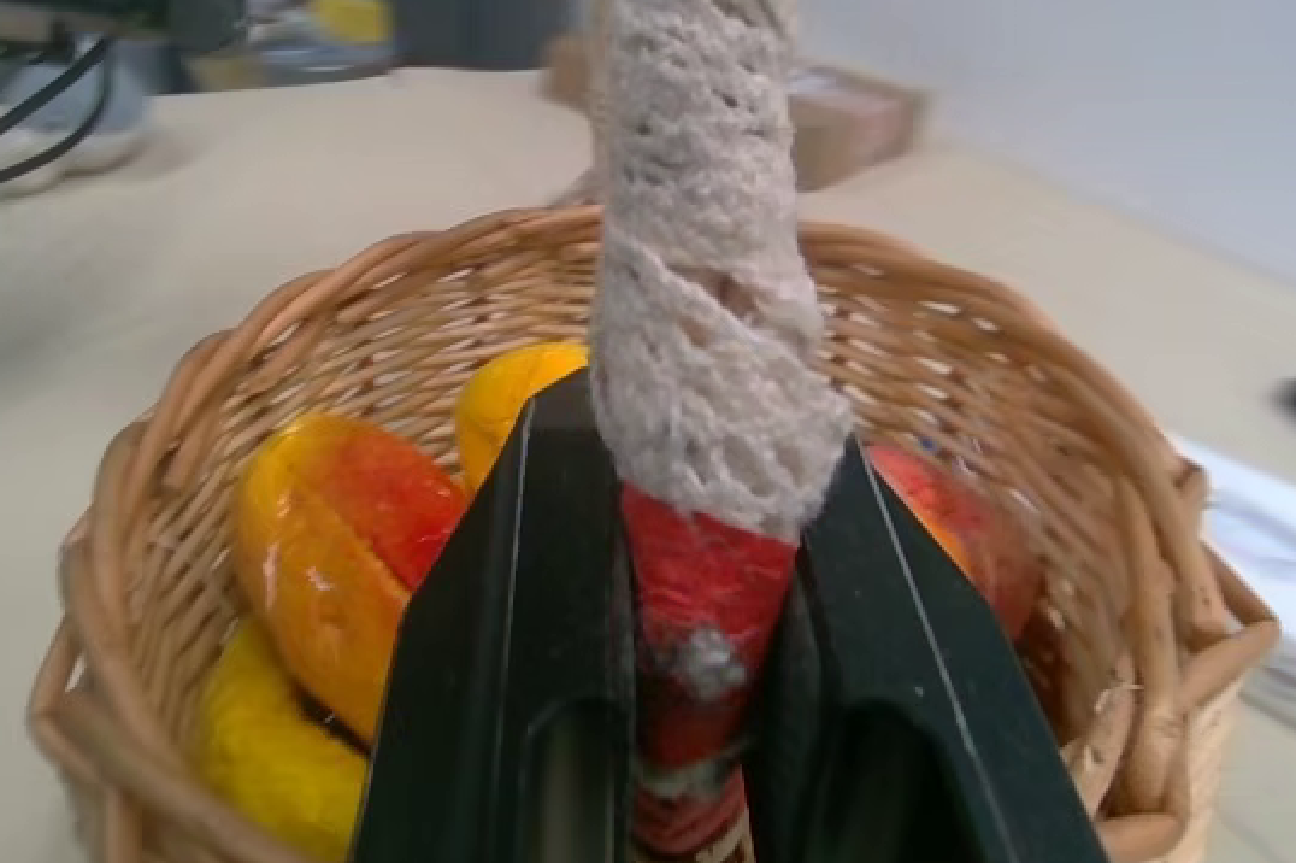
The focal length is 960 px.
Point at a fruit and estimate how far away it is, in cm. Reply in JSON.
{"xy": [490, 406], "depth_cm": 22.1}
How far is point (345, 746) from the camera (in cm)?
18.6
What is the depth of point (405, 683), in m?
0.06
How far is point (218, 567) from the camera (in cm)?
21.8
